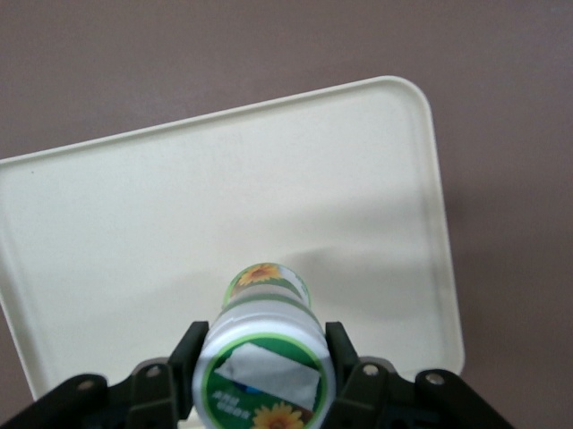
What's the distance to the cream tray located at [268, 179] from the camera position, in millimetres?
The camera is 285 mm from the cream tray located at [268, 179].
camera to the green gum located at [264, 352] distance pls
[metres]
0.125 m or so.
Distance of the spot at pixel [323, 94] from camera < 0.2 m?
No.
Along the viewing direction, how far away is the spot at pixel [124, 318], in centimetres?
Roughly 30.7 cm.
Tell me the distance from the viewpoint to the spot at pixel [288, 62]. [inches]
Estimated at 10.7 in.
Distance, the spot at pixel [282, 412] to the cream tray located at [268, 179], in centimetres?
Somewhere around 18.9 cm.
